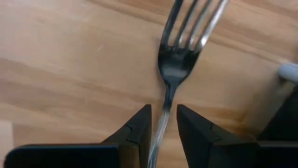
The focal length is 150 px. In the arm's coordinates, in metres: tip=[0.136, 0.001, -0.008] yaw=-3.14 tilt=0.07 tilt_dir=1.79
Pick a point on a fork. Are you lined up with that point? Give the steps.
Fork: at (173, 70)
Where the gripper would land: (164, 105)
Gap right in the image ≈ 0.005 m
Gap up in the image ≈ 0.027 m
Image right, in the arm's axes = (cos(yaw), sin(yaw)) = (cos(-3.14), sin(-3.14)) = (-1.000, -0.002)
Image up, in the arm's axes = (-sin(yaw), cos(yaw)) = (0.002, -1.000)
Move = gap right × image right + gap up × image up = 0.005 × (-1.000, -0.002) + 0.027 × (0.002, -1.000) = (-0.005, -0.027) m
New position = tip + move = (0.136, 0.001) + (-0.005, -0.027) = (0.131, -0.026) m
Distance to move = √((-0.005)² + (-0.027)²) = 0.027 m
Lined up (within 0.02 m)? 0.027 ≥ 0.02, so no
